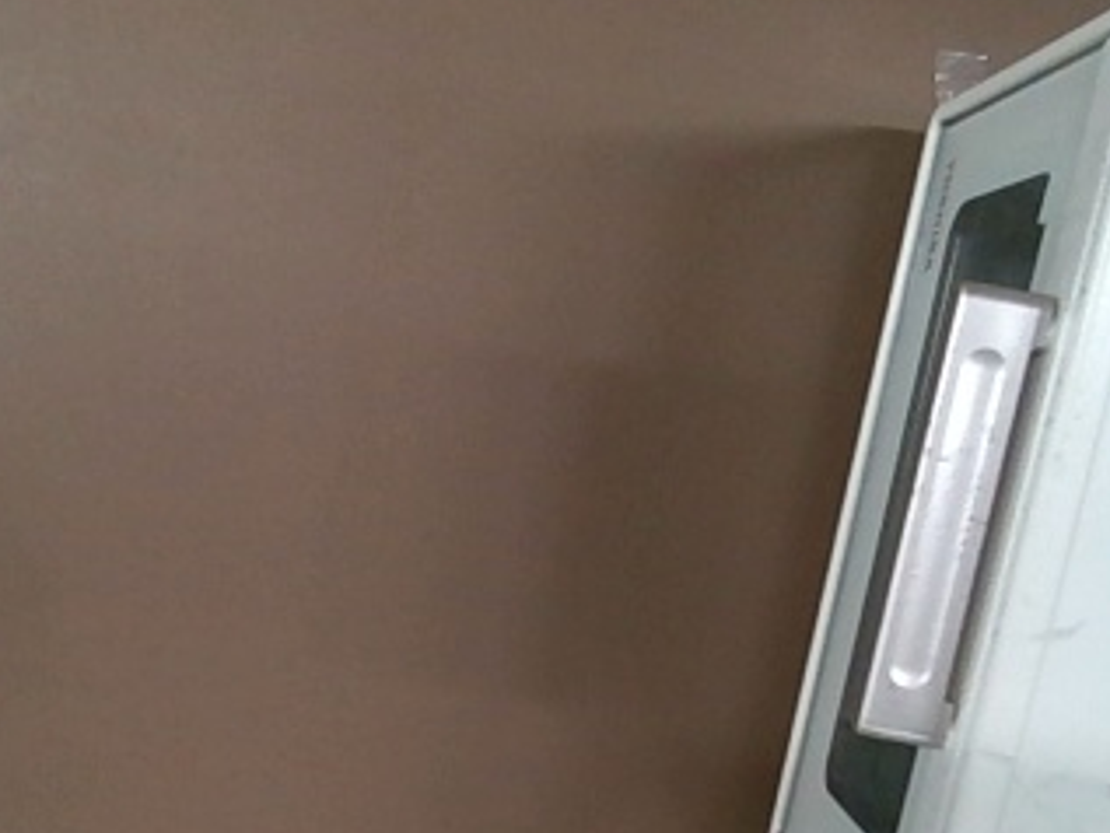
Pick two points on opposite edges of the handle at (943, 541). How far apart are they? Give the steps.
Physical size ~ 13.2 cm
Edges: (894, 740), (1006, 291)
Apparent size = sqrt((1006 - 894)**2 + (740 - 291)**2) = 463 px
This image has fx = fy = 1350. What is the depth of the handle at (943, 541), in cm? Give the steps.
Distance from the camera = focal length * physical size / apparent size = 1350 * 13.2 / 463 = 38.5 cm
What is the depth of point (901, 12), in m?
0.542
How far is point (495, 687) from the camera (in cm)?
59.4
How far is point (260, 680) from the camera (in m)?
0.596
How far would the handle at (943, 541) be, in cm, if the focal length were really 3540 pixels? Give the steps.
Distance from the camera = focal length * physical size / apparent size = 3540 * 13.2 / 463 = 100.9 cm
